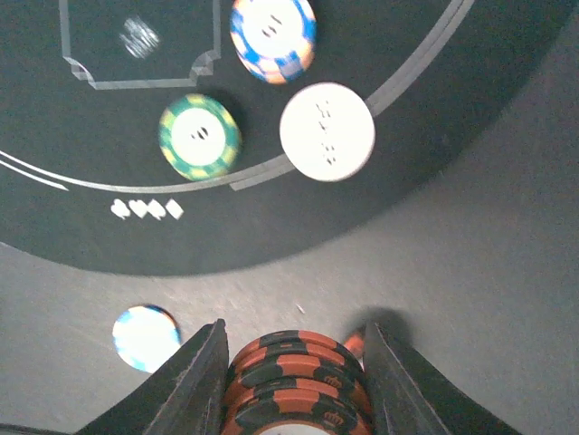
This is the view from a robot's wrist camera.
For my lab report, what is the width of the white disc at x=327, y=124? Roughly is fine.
0.05 metres
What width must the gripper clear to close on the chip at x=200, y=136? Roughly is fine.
0.04 metres
